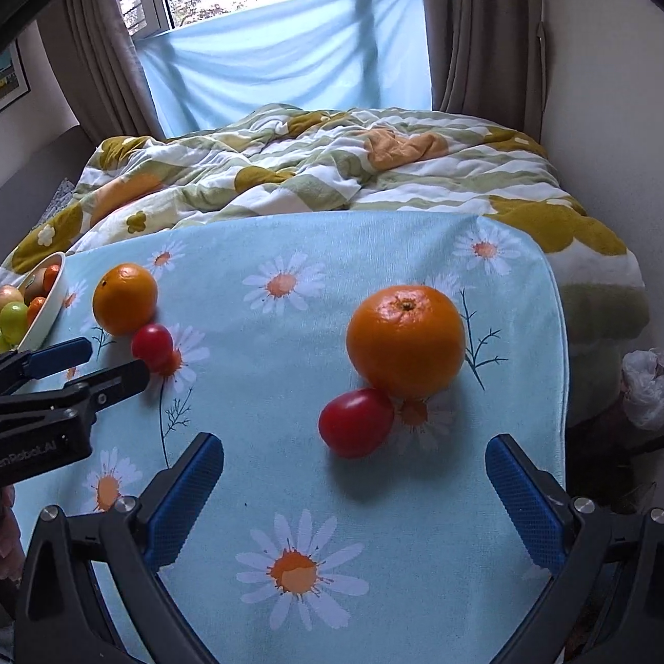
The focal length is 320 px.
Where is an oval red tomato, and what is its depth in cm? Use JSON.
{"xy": [357, 422], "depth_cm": 13.4}
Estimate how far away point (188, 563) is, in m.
0.12
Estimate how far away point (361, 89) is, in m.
1.01
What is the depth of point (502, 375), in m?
0.16
